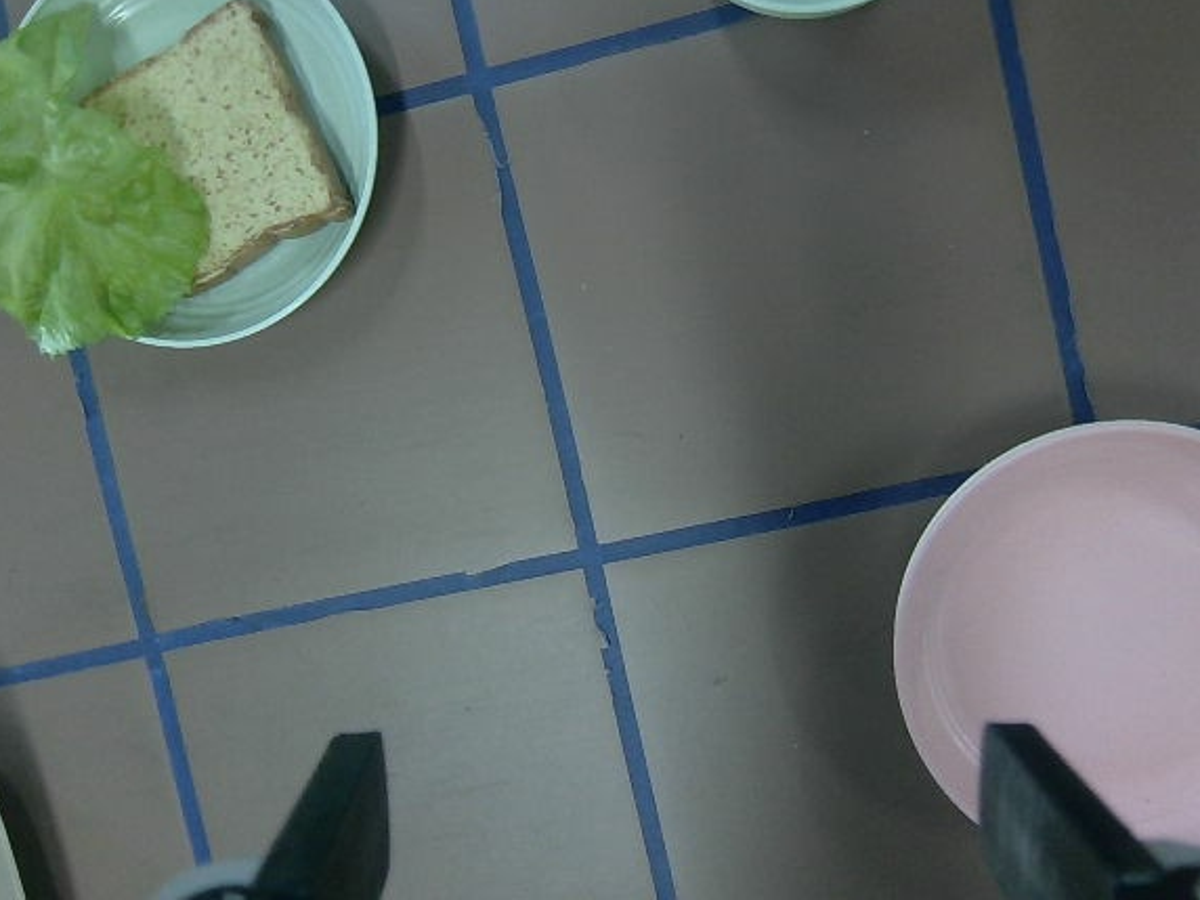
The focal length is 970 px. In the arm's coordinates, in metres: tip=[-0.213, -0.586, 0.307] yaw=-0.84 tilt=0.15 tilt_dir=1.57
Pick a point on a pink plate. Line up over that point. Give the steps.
Pink plate: pixel (1083, 596)
Going straight down, the gripper lands at: (706, 507)
Gap right in the image ~ 0.174 m
Gap up in the image ~ -0.042 m
Image right, in the arm's axes = (cos(yaw), sin(yaw)) = (cos(-0.84), sin(-0.84)) = (0.667, -0.745)
Image up, in the arm's axes = (-sin(yaw), cos(yaw)) = (0.745, 0.667)
Move = gap right * image right + gap up * image up = 0.174 * (0.667, -0.745) + (-0.042) * (0.745, 0.667) = (0.085, -0.158) m
New position = tip + move = (-0.213, -0.586) + (0.085, -0.158) = (-0.128, -0.744) m
Distance to move = sqrt(0.085**2 + (-0.158)**2) = 0.179 m
Lined up already (within 0.02 m)? 0.179 >= 0.02, so no
